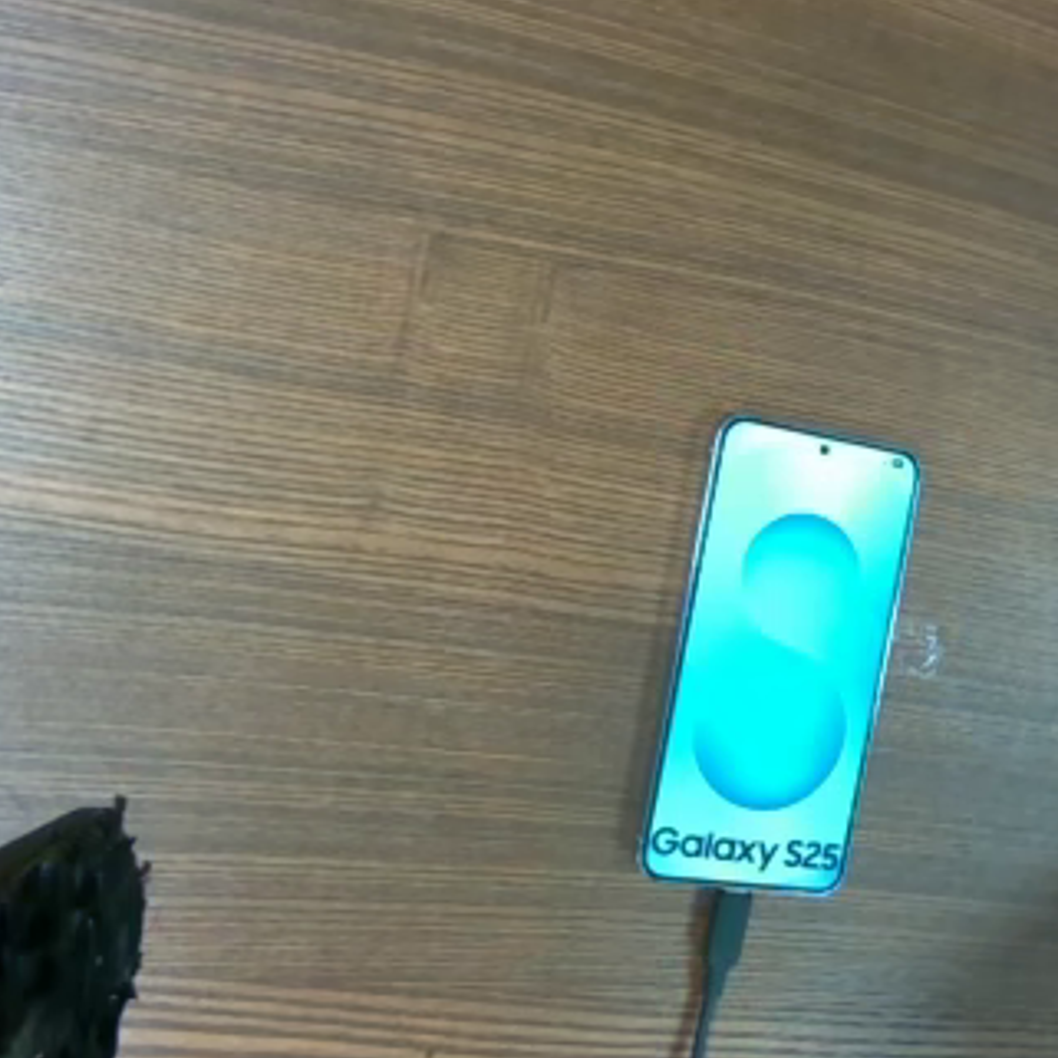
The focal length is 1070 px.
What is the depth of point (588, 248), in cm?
32.5
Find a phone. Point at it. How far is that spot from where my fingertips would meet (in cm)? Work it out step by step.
Where the fingertips would meet: pixel (647, 875), depth: about 9.5 cm
Phone: pixel (812, 496), depth: about 34.0 cm
Ahead = object depth - fingertip depth = 34.0 - 9.5 = 24.5 cm
Right of the fingertips: about 5.0 cm
Down from the fingertips: about -3.4 cm
Distance = sqrt(ahead^2 + right^2 + down^2) = sqrt(24.5^2 + 5.0^2 + (-3.4)^2) = 25.2 cm
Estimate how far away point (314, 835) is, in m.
0.309
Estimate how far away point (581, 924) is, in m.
0.333
